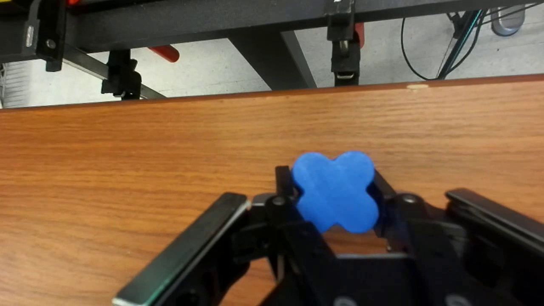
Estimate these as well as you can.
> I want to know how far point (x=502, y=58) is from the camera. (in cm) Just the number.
85.8
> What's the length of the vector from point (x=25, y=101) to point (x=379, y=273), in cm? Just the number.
172.2
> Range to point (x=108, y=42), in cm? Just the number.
31.6
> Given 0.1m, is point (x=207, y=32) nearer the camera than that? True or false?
False
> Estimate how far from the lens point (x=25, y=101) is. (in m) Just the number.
1.370
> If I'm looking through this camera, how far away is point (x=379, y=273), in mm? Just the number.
89
